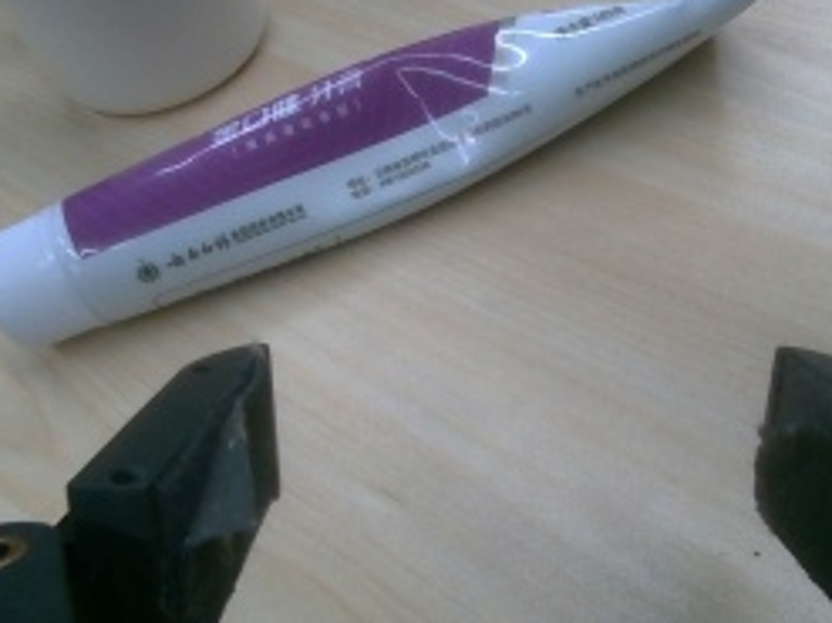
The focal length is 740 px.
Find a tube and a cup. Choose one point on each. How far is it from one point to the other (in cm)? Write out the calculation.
Tube: pixel (382, 139), depth: about 16.5 cm
Cup: pixel (133, 11), depth: about 19.3 cm
Gap across the image: about 8.0 cm
Depth gap = 19.3 - 16.5 = 2.8 cm
Straight-line distance = sqrt(gap across the image^2 + depth gap^2) = sqrt(8.0^2 + 2.8^2) = 8.5 cm
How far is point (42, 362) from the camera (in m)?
0.17
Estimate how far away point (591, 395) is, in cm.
14.9
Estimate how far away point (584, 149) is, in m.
0.19
